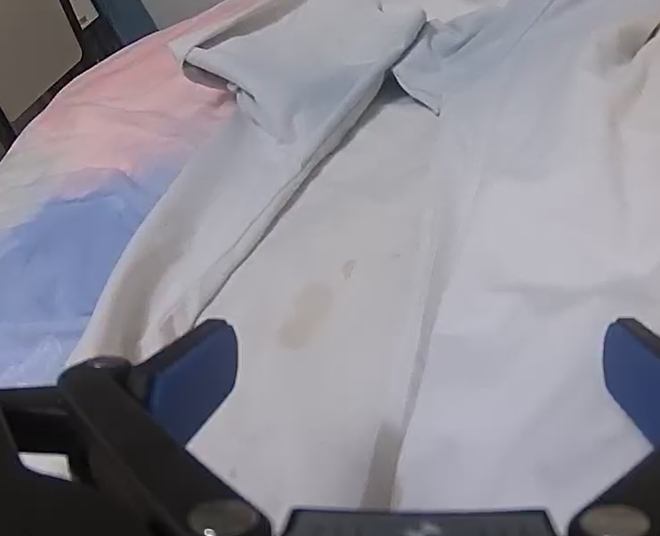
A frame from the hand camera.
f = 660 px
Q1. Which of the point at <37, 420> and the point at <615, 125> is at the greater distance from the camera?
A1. the point at <615, 125>

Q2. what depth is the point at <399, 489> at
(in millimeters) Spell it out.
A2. one hundred ninety-three millimetres

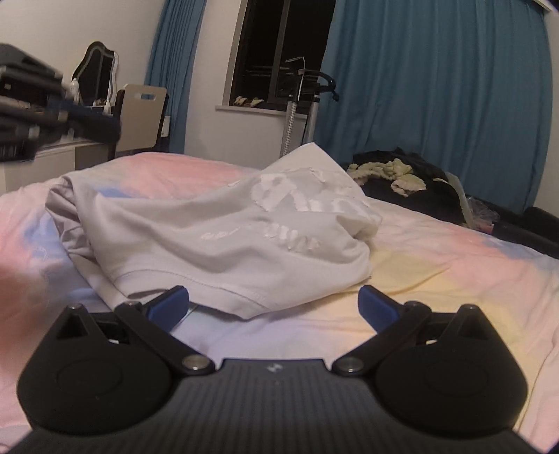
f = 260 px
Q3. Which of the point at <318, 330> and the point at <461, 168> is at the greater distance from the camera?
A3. the point at <461, 168>

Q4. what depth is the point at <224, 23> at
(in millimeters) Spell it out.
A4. one thousand five hundred four millimetres

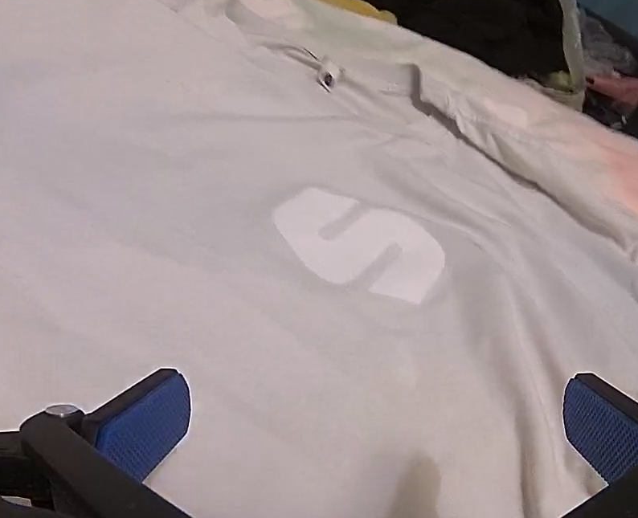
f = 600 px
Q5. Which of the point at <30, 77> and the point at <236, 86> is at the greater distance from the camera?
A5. the point at <236, 86>

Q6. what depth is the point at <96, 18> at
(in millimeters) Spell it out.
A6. three hundred twelve millimetres

